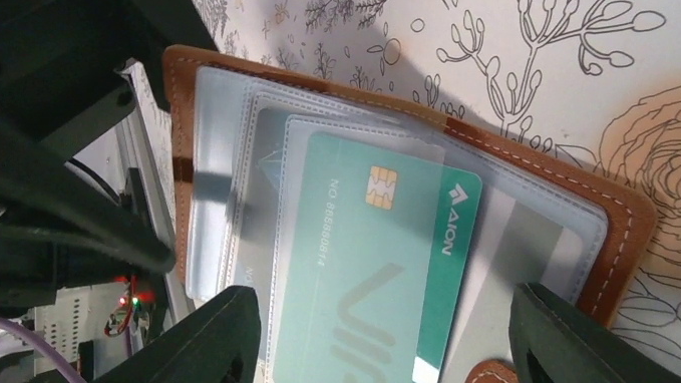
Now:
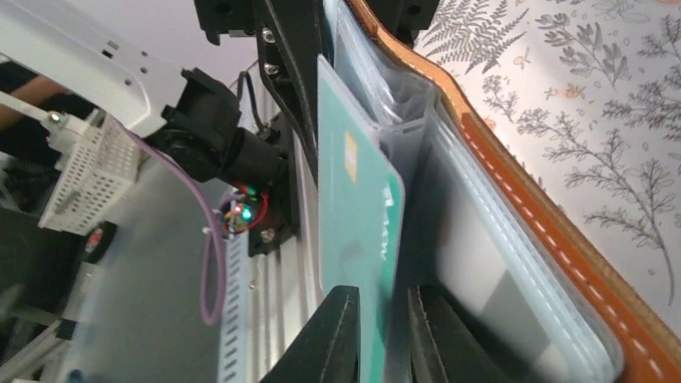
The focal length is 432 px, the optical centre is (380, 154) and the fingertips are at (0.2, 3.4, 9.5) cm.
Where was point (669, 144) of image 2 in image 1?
[365, 35]
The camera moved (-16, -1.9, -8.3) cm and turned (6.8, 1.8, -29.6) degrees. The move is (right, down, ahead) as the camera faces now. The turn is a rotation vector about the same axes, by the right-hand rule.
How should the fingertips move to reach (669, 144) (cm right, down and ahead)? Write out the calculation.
Same point in image 1: (365, 35)
Lens distortion: small
With the camera's turn undone = (365, 35) rotated by (-6.8, -1.8, 29.6) degrees = (399, 91)
Parallax in x = 399 - 669 = -270 px
Pixels from centre = 399 - 380 = 19 px
Depth = (focal length × move right - pixels from centre × move ahead) / parallax = (432 × (-16) - 19 × (-8.3)) / (-270) = (-6912 - (-157.7)) / (-270) = -6754.3 / (-270) = 25.0 cm
Right of the camera ≈ 16.9 cm
Down from the camera ≈ -0.5 cm
Offset = (right, down, depth) - fingertips = (16.9, -0.5, 25.0) - (0.2, 3.4, 9.5) = (16.7, -3.9, 15.5) cm
Between the fingers? no
